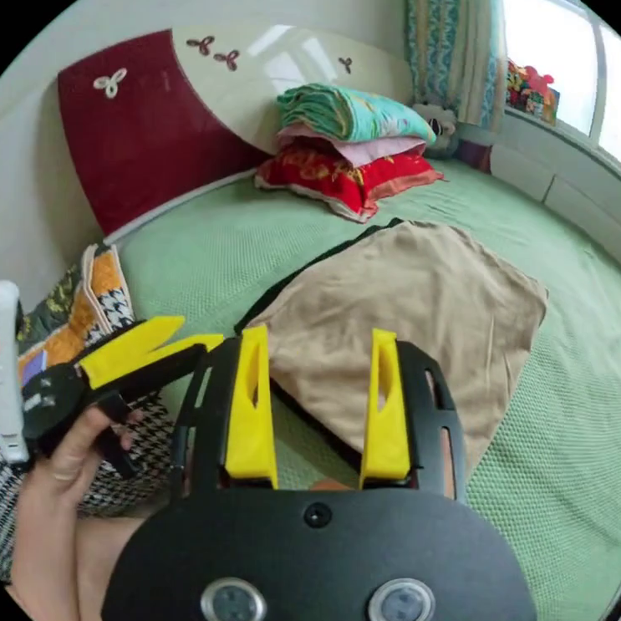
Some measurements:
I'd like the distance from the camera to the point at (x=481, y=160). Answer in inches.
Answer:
35.8 inches
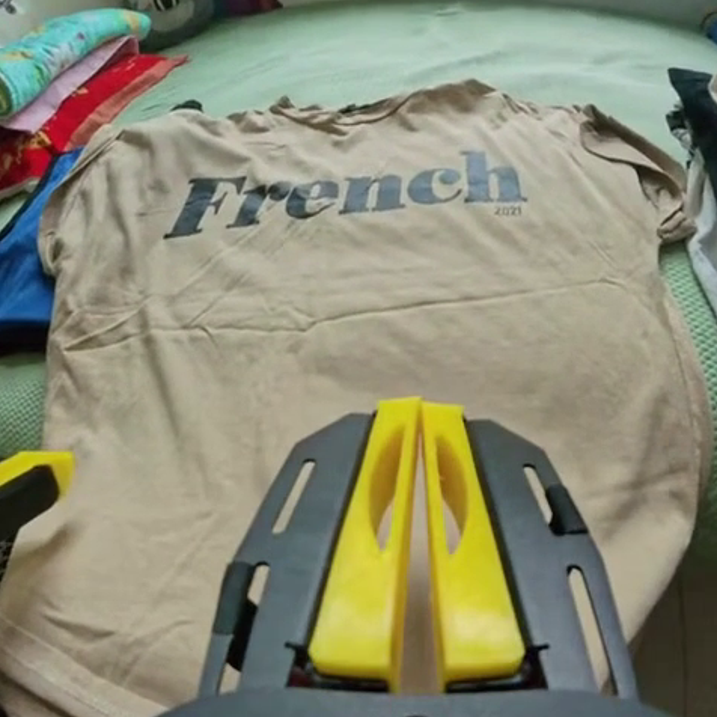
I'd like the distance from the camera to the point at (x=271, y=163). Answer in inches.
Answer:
17.4 inches
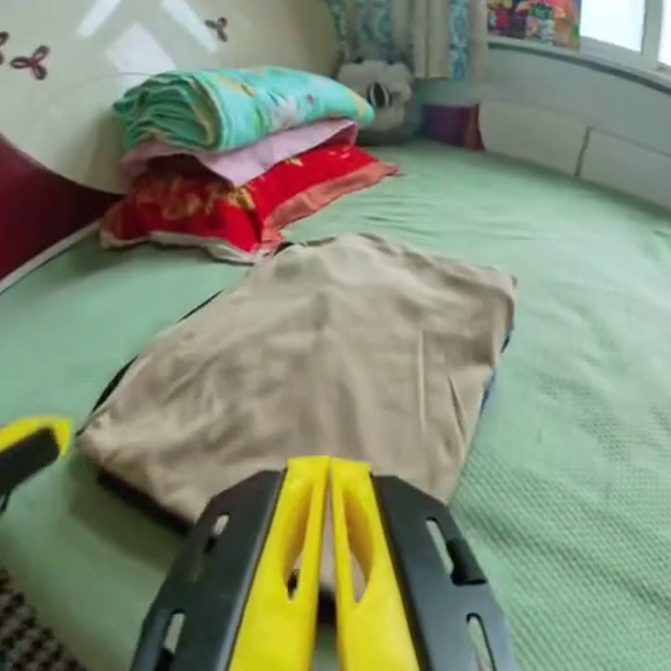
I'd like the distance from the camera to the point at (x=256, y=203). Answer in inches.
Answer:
26.3 inches
